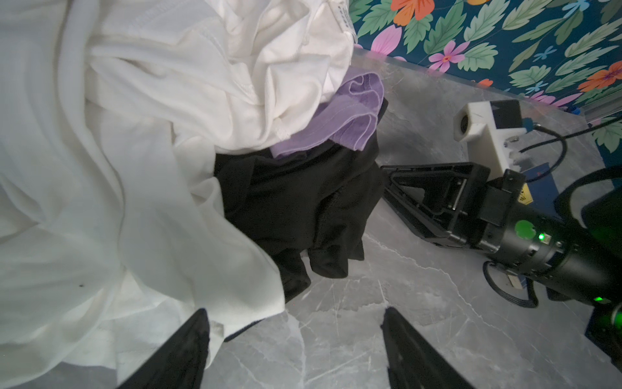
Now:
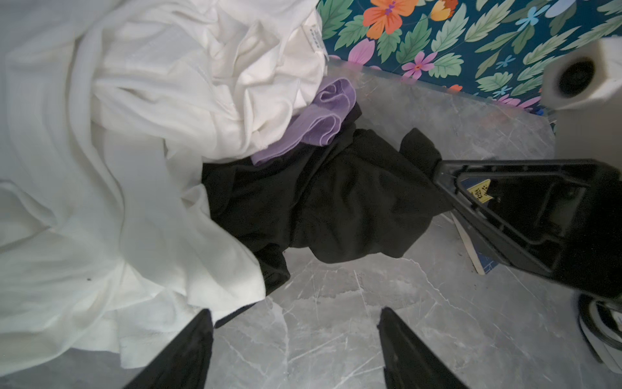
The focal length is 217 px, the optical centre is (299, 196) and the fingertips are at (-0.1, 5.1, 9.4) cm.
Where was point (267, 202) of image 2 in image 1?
[289, 201]
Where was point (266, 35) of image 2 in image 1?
[292, 5]
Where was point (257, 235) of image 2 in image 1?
[276, 238]
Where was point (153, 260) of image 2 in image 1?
[156, 263]
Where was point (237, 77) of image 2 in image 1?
[257, 55]
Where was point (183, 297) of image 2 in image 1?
[190, 307]
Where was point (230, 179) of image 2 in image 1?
[248, 172]
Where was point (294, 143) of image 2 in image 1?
[323, 140]
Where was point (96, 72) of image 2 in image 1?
[92, 38]
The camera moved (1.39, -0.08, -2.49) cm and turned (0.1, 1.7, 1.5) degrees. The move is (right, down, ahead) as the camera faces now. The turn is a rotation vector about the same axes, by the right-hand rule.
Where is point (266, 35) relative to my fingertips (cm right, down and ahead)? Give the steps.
Same point in image 1: (292, 5)
Lens distortion: small
Corrected for the turn = (292, 5) rotated by (-0.1, -1.7, -1.5) degrees = (281, 6)
Disparity in y = 6 - 35 = -29 px
Pixels from centre = 6 - 196 = -190 px
Depth = (focal length * move down - pixels from centre * move ahead) / disparity = (217 * (-0.08) - (-190) * (-2.49)) / (-29) = (-17.36 - 473.1) / (-29) = -490.46 / (-29) = 16.9 cm
Right of the camera ≈ -2.6 cm
Down from the camera ≈ -11.7 cm
Offset = (right, down, depth) - fingertips = (-2.6, -11.7, 16.9) - (-0.1, 5.1, 9.4) = (-2.5, -16.8, 7.5) cm
Would the fingertips close on that exact spot? no
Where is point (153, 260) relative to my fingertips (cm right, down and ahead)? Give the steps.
Same point in image 1: (156, 263)
Lens distortion: small
Corrected for the turn = (156, 263) rotated by (-0.1, -1.7, -1.5) degrees = (148, 269)
Disparity in y = 269 - 260 = 9 px, too small to triangulate
Depth ≈ 14.5 cm
Right of the camera ≈ -9.7 cm
Down from the camera ≈ 4.0 cm
Offset = (right, down, depth) - fingertips = (-9.7, 4.0, 14.5) - (-0.1, 5.1, 9.4) = (-9.6, -1.1, 5.1) cm
Would the fingertips close on that exact spot? no
